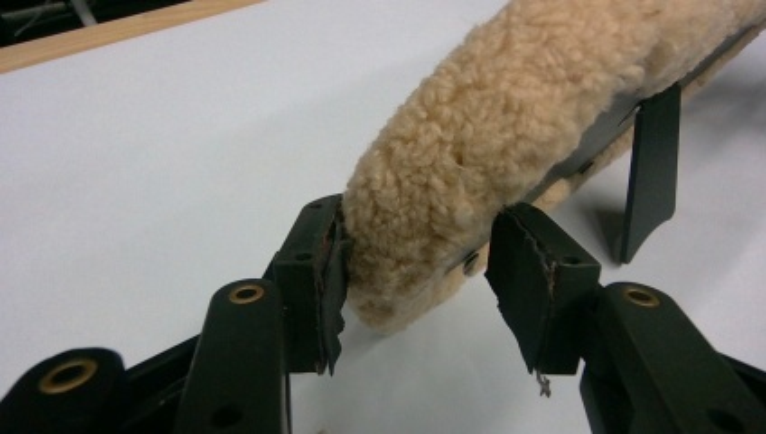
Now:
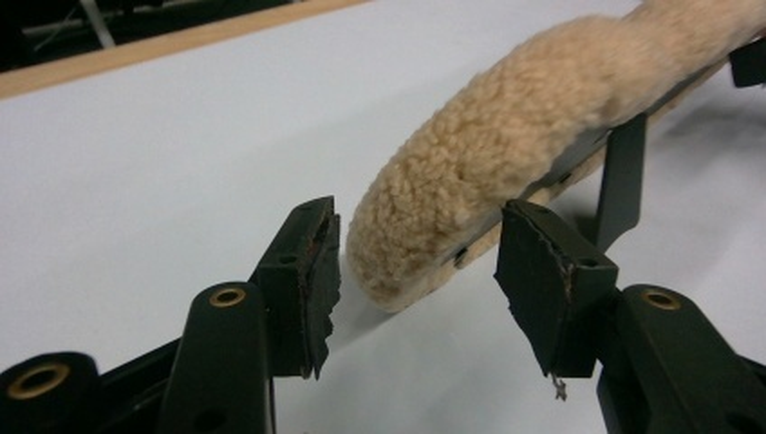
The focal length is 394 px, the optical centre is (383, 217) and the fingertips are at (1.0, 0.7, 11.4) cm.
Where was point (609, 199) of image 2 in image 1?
[640, 190]
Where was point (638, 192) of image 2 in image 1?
[673, 180]
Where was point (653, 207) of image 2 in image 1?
[687, 200]
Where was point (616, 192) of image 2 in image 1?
[649, 181]
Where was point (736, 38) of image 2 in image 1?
out of view
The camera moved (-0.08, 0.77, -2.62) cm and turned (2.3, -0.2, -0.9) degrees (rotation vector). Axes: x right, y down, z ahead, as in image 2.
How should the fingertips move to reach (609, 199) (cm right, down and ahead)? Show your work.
Same point in image 1: (640, 190)
Lens distortion: small
Without the rotation = (640, 190) rotated by (-2.3, 0.2, 0.9) degrees = (642, 210)
Parallax in x = 642 - 609 = 33 px
Pixels from centre = 642 - 383 = 259 px
Depth = (focal length * move right - pixels from centre * move ahead) / parallax = (394 * (-0.08) - 259 * (-2.62)) / 33 = (-31.52 - (-678.58)) / 33 = 647.06 / 33 = 19.6 cm
Right of the camera: about 11.4 cm
Down from the camera: about -0.9 cm
Offset = (right, down, depth) - fingertips = (11.4, -0.9, 19.6) - (1.0, 0.7, 11.4) = (10.4, -1.6, 8.2) cm
Is that point where the fingertips would close? no
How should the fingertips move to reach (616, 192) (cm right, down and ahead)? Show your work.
Same point in image 1: (649, 181)
Lens distortion: small
Without the rotation = (649, 181) rotated by (-2.3, 0.2, 0.9) degrees = (651, 201)
Parallax in x = 651 - 616 = 35 px
Pixels from centre = 651 - 383 = 268 px
Depth = (focal length * move right - pixels from centre * move ahead) / parallax = (394 * (-0.08) - 268 * (-2.62)) / 35 = (-31.52 - (-702.16)) / 35 = 670.64 / 35 = 19.2 cm
Right of the camera = (x - centre x) * depth / focal length = (616 - 383) * 19.2 / 394 = 11.4 cm
Down from the camera = (y - centre y) * depth / focal length = (192 - 217) * 19.2 / 394 = -1.2 cm
Offset = (right, down, depth) - fingertips = (11.4, -1.2, 19.2) - (1.0, 0.7, 11.4) = (10.4, -1.9, 7.8) cm
Is that point where the fingertips would close? no
